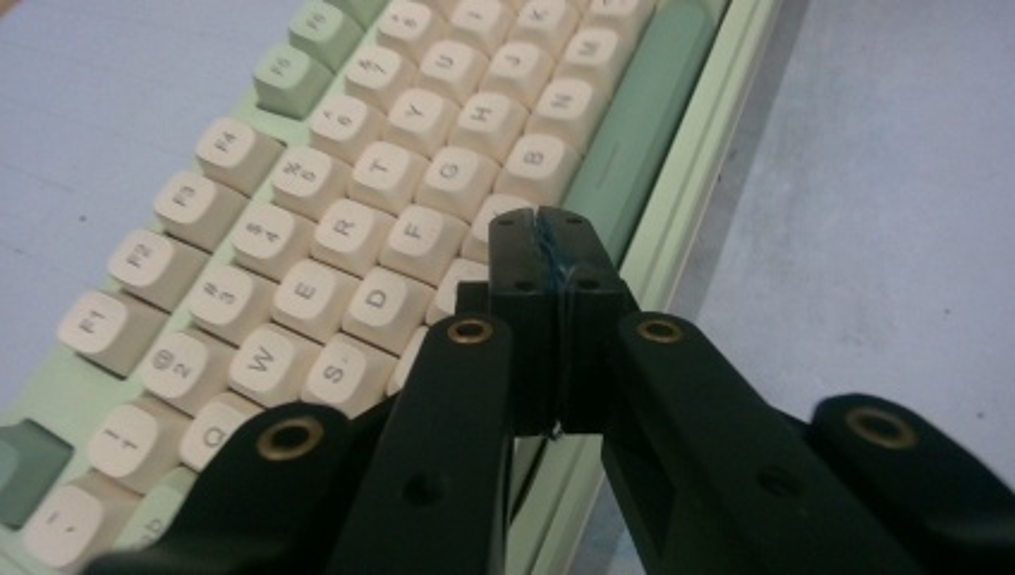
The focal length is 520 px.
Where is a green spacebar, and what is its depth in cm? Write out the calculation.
Position in the image: (614, 178)
Edge pixels: (608, 113), (669, 140)
Apparent size = sqrt((669 - 608)^2 + (140 - 113)^2) = 67 px
Physical size ≈ 1.7 cm
Depth = focal length * physical size / apparent size = 520 * 1.7 / 67 = 13.2 cm
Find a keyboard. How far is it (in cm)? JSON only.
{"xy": [434, 113], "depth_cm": 14.0}
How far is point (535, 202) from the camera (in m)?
0.124
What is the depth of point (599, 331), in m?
0.084
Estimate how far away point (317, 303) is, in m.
0.123
